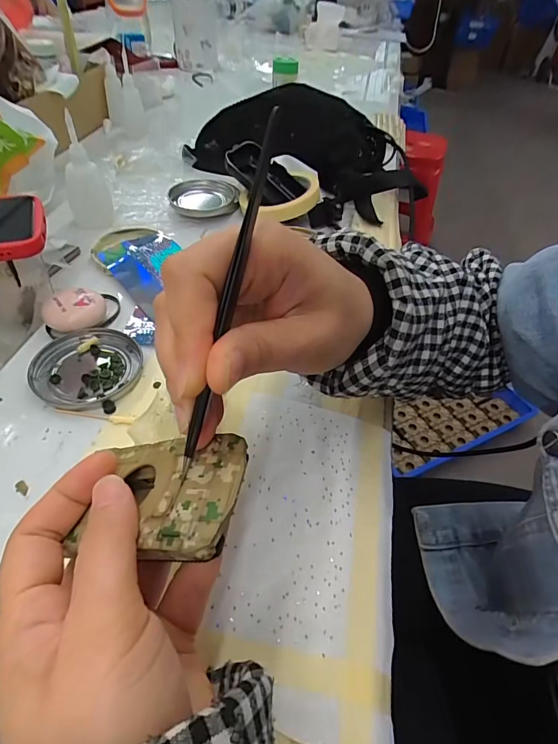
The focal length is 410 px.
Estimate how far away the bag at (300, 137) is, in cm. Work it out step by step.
Edges: (231, 104), (411, 204)
Physical span: about 27.5 cm
Apparent span = sqrt((411 - 231)^2 + (204 - 104)^2) = 206 px
Distance from the camera = focal length * physical span / apparent span = 410 * 27.5 / 206 = 54.7 cm
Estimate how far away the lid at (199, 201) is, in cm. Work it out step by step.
Edges: (167, 198), (239, 198)
Physical span: about 8.8 cm
Apparent span = 239 - 167 = 72 px
Distance from the camera = focal length * physical span / apparent span = 410 * 8.8 / 72 = 50.1 cm
